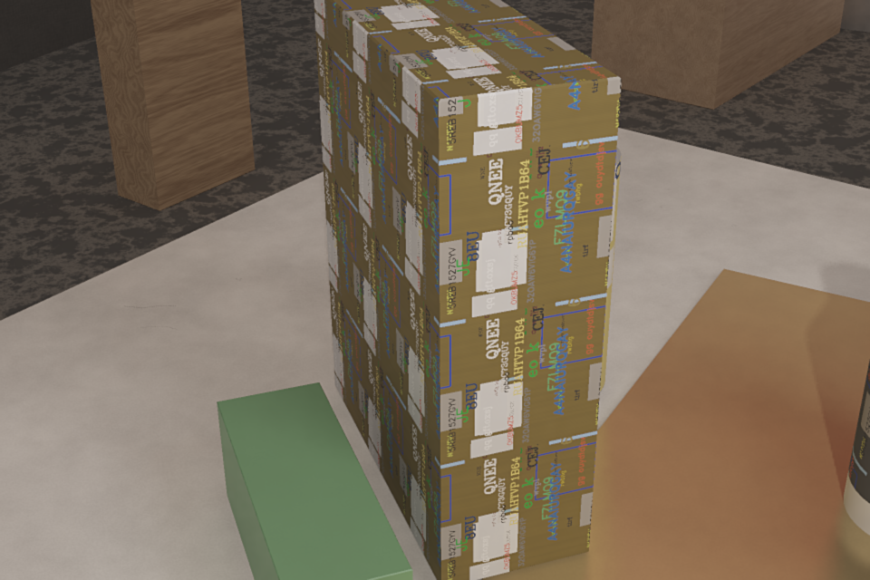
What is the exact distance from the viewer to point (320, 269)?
0.749m

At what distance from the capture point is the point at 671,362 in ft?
2.117

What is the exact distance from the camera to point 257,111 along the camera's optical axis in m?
3.202

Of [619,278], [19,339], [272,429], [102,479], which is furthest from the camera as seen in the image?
[619,278]

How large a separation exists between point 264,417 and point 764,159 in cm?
255.0

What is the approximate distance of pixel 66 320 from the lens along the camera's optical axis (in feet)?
2.282

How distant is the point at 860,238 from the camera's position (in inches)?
30.80

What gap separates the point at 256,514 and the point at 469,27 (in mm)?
203

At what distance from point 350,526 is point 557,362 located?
0.099 meters

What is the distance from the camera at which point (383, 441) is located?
545 millimetres

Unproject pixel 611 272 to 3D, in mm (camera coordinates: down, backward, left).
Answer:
(-9, -589, -86)

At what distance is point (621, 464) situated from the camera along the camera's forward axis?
566 millimetres

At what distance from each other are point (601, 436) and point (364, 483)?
0.518 ft

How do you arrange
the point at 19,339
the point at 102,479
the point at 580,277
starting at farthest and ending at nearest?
1. the point at 19,339
2. the point at 102,479
3. the point at 580,277

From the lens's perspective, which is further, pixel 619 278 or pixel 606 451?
pixel 619 278

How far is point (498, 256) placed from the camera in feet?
1.406

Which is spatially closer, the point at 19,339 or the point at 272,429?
the point at 272,429

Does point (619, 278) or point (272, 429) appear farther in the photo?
point (619, 278)

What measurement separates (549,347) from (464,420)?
4.2cm

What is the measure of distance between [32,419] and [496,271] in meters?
0.294

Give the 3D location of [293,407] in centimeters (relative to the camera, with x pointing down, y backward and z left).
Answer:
(5.0, -51.9, 6.1)

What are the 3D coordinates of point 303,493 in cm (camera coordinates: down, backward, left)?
(7.8, -46.6, 5.1)

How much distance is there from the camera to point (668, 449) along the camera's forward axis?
576 mm
